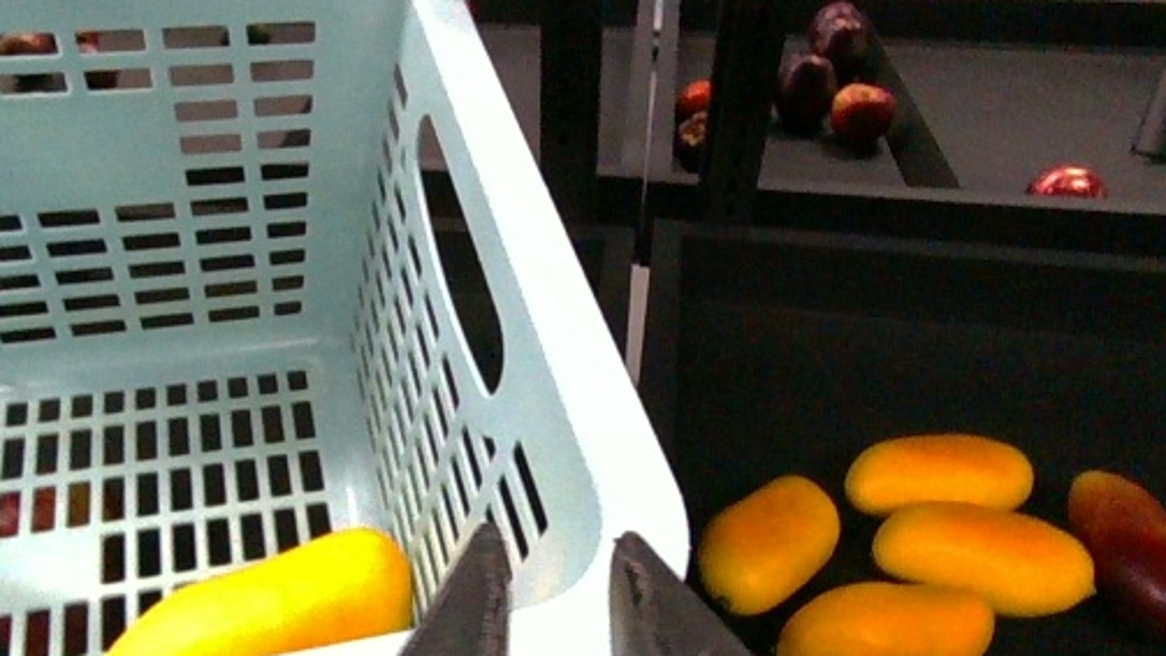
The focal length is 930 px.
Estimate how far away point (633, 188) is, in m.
0.909
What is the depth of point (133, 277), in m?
0.396
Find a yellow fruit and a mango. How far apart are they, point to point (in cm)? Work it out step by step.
Yellow fruit: pixel (339, 587), depth ≈ 31.3 cm
Mango: pixel (895, 471), depth ≈ 61.5 cm
Difference in the image plane ≈ 32.5 cm
Depth difference = 61.5 - 31.3 = 30.2 cm
Total distance = sqrt(difference in the image plane^2 + depth difference^2) = sqrt(32.5^2 + 30.2^2) = 44.4 cm
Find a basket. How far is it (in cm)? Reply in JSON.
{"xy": [103, 330], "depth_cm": 41.1}
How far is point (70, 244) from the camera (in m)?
0.381
